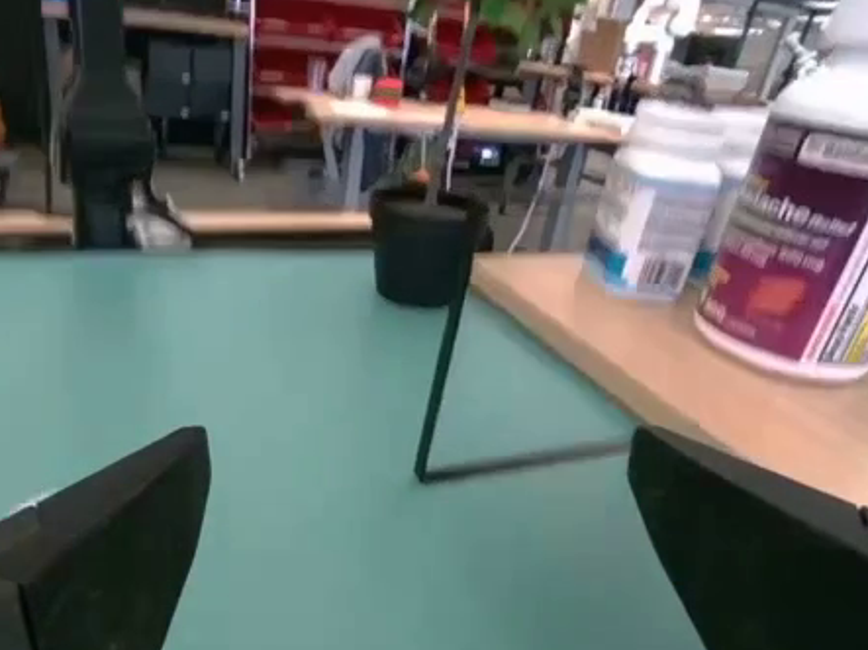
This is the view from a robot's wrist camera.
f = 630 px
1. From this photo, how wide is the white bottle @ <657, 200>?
The white bottle @ <657, 200>: about 4.5cm.
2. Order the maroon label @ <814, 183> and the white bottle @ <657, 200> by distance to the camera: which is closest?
The maroon label is in front.
